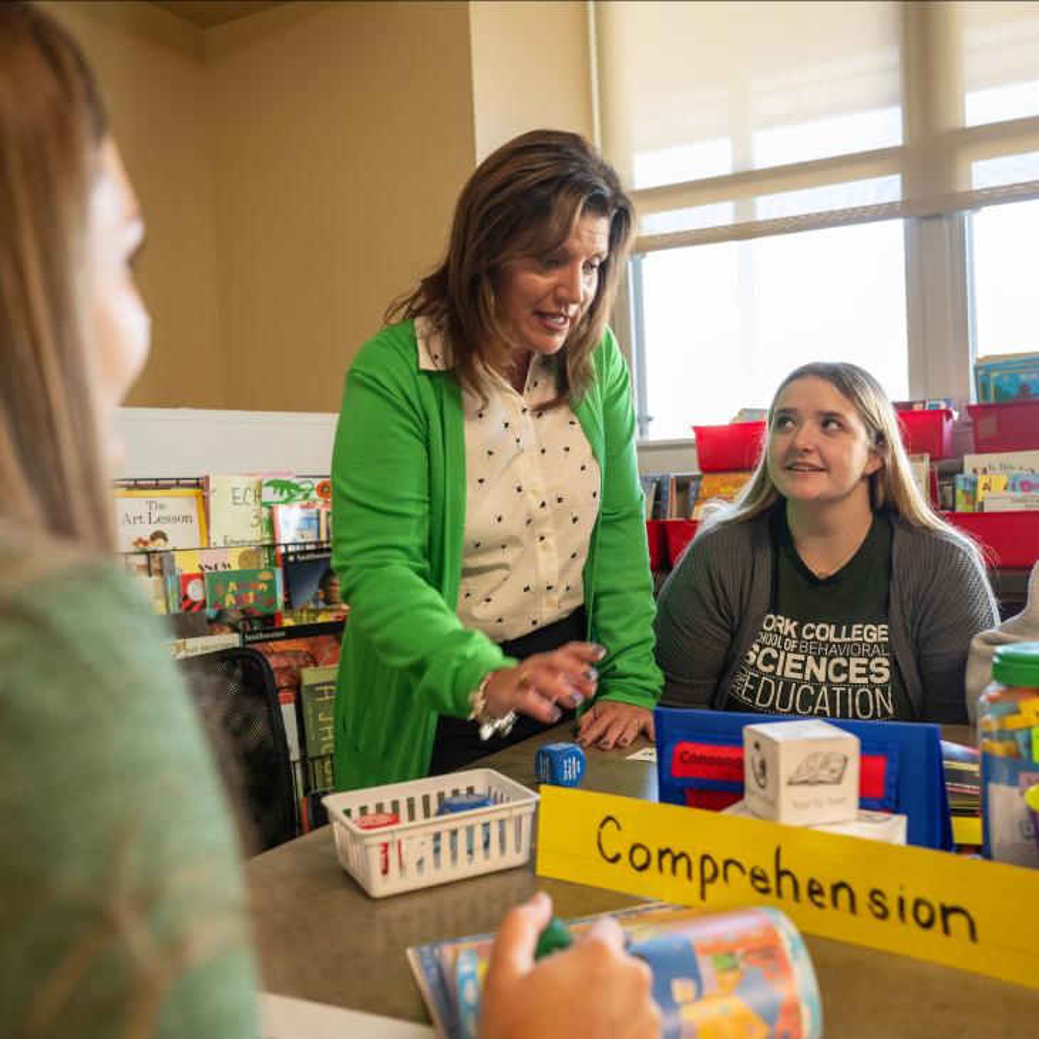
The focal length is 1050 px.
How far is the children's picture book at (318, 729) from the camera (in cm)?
197.5
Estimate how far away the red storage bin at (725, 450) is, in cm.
287.5
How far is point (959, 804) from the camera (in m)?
1.013
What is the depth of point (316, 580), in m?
2.057
